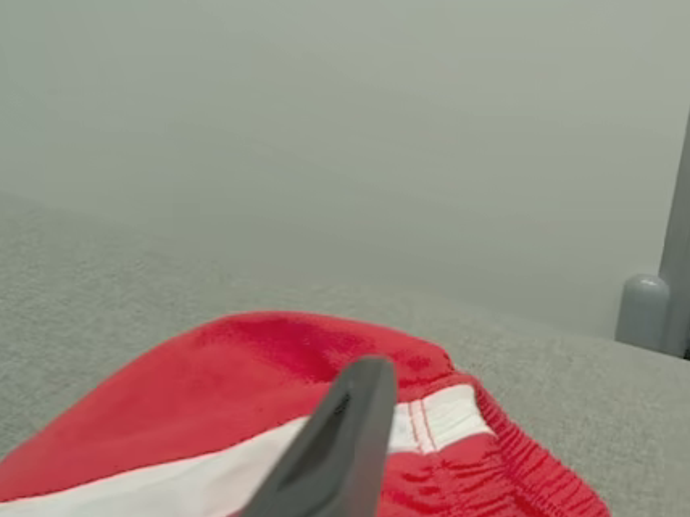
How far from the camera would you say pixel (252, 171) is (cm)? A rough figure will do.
76 cm
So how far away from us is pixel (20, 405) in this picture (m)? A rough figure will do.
0.31 m
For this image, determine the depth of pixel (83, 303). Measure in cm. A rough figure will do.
37 cm
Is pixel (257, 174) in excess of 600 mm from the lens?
yep
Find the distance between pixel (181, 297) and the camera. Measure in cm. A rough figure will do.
38 cm
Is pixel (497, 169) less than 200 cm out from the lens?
yep
